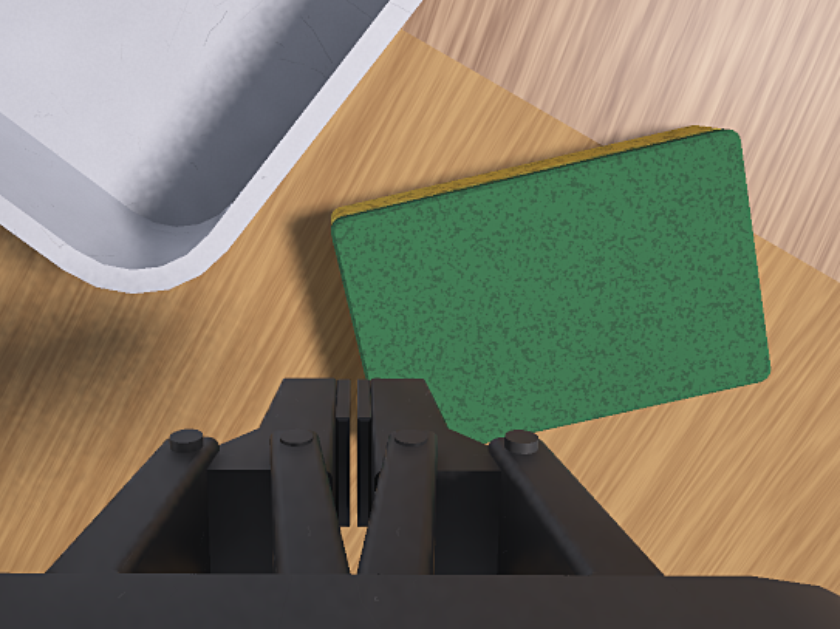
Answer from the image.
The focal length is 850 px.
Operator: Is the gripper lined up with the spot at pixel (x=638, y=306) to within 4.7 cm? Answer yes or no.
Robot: no
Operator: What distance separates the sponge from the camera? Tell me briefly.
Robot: 22.9 cm from the camera.
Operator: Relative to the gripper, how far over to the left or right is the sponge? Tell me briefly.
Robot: 5.7 cm to the right or so.
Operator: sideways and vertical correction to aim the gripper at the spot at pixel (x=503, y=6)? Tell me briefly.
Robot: Jog 4.2 cm to the right and 7.9 cm up.
